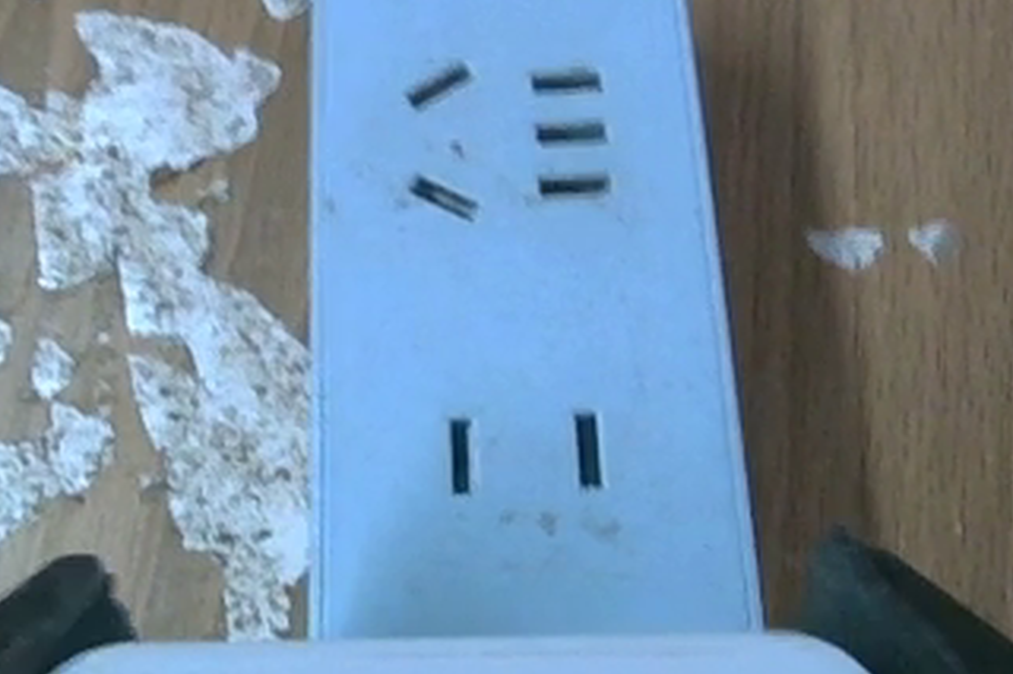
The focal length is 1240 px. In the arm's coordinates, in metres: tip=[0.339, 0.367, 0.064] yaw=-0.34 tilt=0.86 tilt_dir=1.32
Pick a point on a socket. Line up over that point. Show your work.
Socket: at (523, 428)
Going straight down, the gripper lands at: (476, 623)
Offset right in the picture ≈ 0.002 m
Offset up in the picture ≈ 0.020 m
Picture right, in the arm's axes = (cos(yaw), sin(yaw)) = (cos(-0.34), sin(-0.34)) = (0.943, -0.333)
Picture up, in the arm's axes = (-sin(yaw), cos(yaw)) = (0.333, 0.943)
Move = offset right * picture right + offset up * picture up = 0.002 * (0.943, -0.333) + 0.020 * (0.333, 0.943) = (0.009, 0.018) m
Target = tip + move = (0.339, 0.367) + (0.009, 0.018) = (0.348, 0.385) m
Distance to move = sqrt(0.009^2 + 0.018^2) = 0.02012 m
Already lined up (within 0.02 m)? 0.02012 >= 0.02, so no
